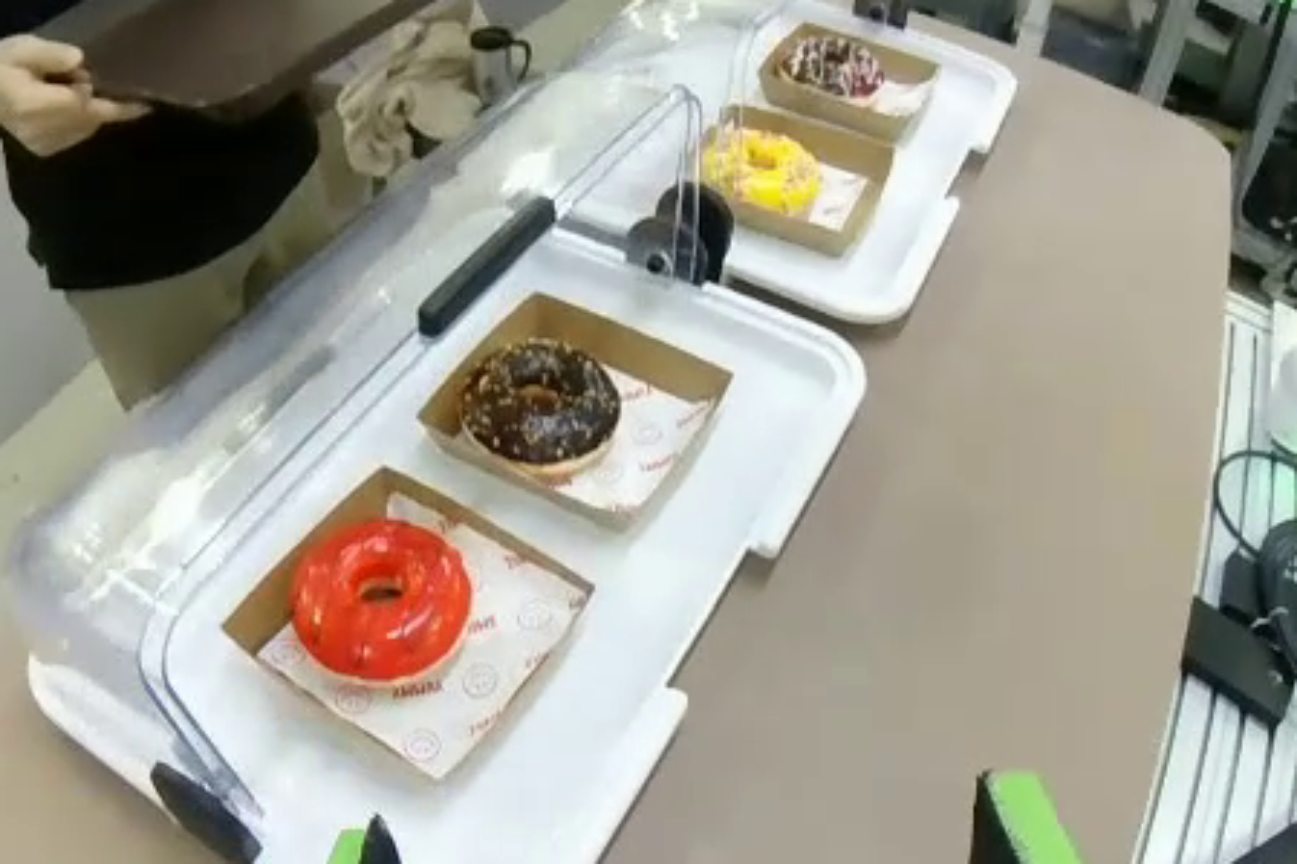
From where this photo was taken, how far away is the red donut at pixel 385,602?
It's about 52.8 cm away.
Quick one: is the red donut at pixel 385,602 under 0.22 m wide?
yes
